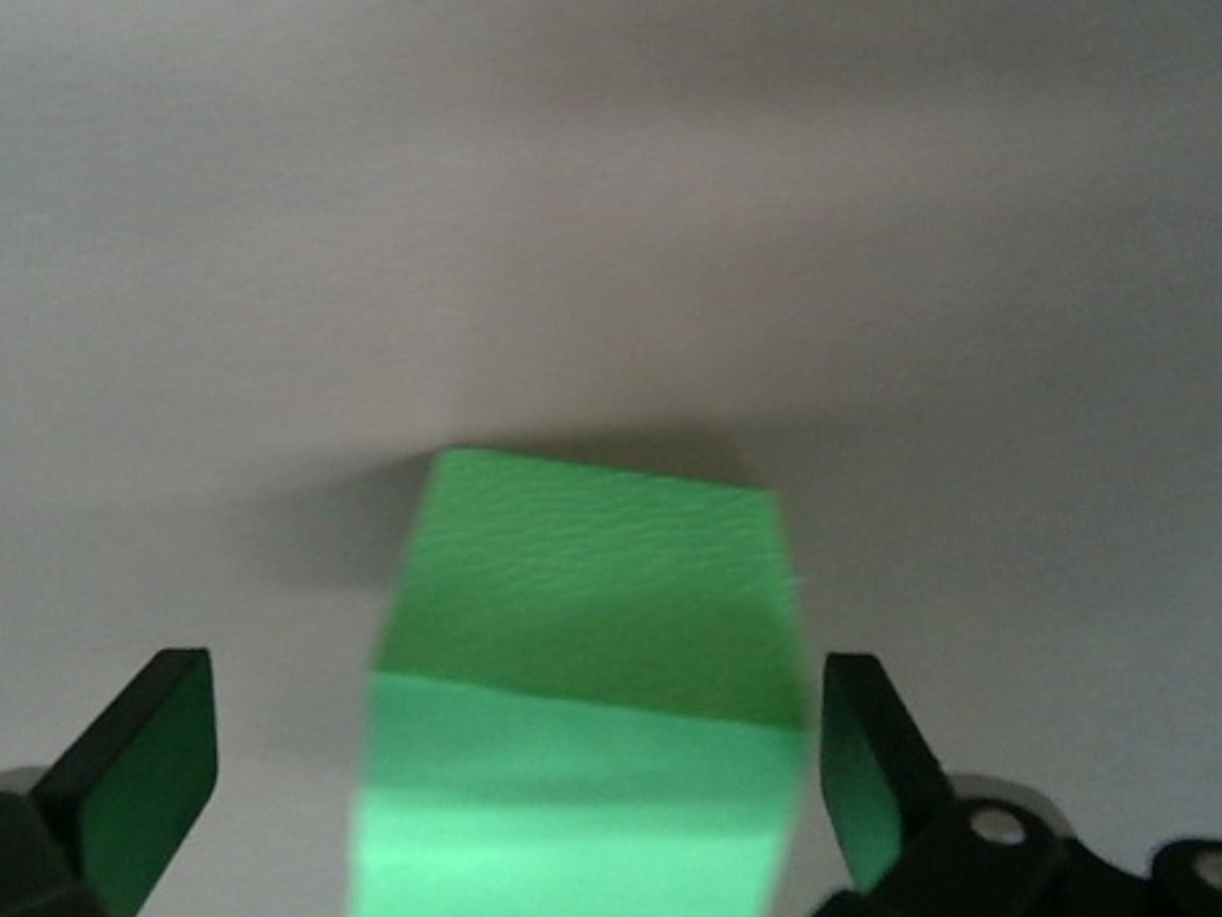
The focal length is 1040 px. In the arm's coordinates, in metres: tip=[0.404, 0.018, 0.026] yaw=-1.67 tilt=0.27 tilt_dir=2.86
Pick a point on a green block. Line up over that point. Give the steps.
Green block: at (581, 731)
Where the gripper would land: (518, 718)
Gap right in the image ≈ 0.012 m
Gap up in the image ≈ 0.021 m
Image right, in the arm's axes = (cos(yaw), sin(yaw)) = (cos(-1.67), sin(-1.67)) = (-0.099, -0.995)
Image up, in the arm's axes = (-sin(yaw), cos(yaw)) = (0.995, -0.099)
Move = gap right × image right + gap up × image up = 0.012 × (-0.099, -0.995) + 0.021 × (0.995, -0.099) = (0.020, -0.014) m
Goal = tip + move = (0.404, 0.018) + (0.020, -0.014) = (0.424, 0.004) m
Distance to move = √(0.020² + (-0.014)²) = 0.024 m
Lined up before moving (within 0.02 m)? 0.024 ≥ 0.02, so no
